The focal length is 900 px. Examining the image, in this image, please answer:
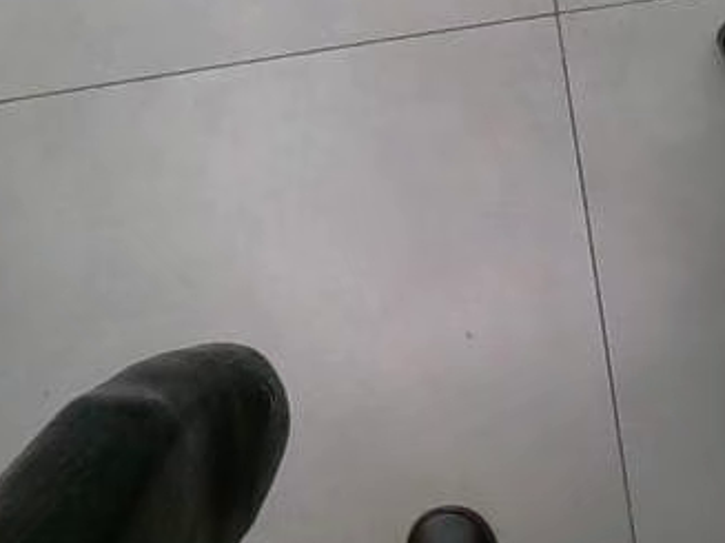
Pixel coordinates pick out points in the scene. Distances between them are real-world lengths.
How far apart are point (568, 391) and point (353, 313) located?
165 millimetres

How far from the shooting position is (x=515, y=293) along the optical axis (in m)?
0.641

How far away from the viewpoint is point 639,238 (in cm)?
63.1

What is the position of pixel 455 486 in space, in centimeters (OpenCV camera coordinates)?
(6.7, 15.4, 63.5)

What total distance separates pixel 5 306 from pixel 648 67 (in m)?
0.503

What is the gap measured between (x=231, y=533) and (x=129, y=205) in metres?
0.621

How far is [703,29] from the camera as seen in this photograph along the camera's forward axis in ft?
2.092

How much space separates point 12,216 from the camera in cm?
70.5

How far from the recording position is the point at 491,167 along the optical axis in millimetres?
652

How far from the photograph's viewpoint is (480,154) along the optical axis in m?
0.655

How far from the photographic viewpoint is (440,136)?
0.660 meters

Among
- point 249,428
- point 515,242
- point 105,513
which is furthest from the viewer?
point 515,242

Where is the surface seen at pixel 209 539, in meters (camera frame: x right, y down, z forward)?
(-0.014, 0.026, 0.087)

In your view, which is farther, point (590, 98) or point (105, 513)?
point (590, 98)

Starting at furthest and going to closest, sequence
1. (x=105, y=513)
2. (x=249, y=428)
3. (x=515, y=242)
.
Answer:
(x=515, y=242)
(x=249, y=428)
(x=105, y=513)

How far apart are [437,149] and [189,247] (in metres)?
0.195

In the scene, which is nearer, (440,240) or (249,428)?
(249,428)

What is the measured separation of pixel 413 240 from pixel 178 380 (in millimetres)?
574

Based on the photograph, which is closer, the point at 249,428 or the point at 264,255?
the point at 249,428

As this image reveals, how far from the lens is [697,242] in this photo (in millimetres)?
624

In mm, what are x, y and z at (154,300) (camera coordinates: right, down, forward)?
(-150, 22, 682)

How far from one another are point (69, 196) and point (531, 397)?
0.370 m

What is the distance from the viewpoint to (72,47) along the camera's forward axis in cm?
70.9
